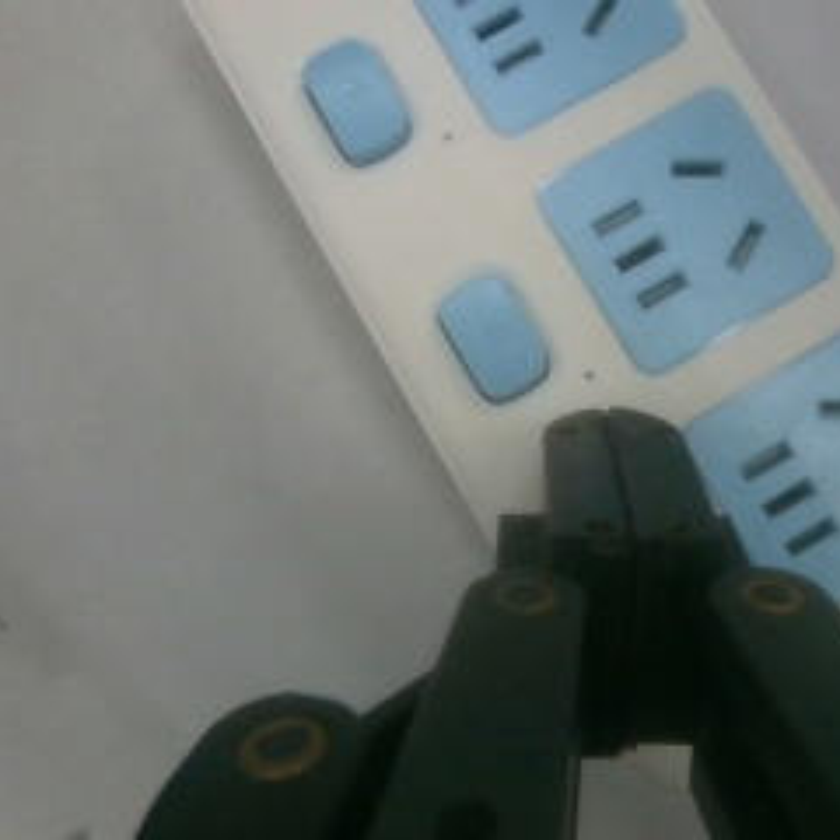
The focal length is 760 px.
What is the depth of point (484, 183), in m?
0.11
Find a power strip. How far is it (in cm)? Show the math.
Pixel: (593, 250)
Edges: (424, 419), (814, 177)
Apparent size = √((814 − 424)² + (419 − 177)²) = 459 px
True size ≈ 6.9 cm
Depth = focal length × true size / apparent size = 760 × 6.9 / 459 = 11.4 cm
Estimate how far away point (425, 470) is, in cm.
14.1
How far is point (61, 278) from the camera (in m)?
0.14
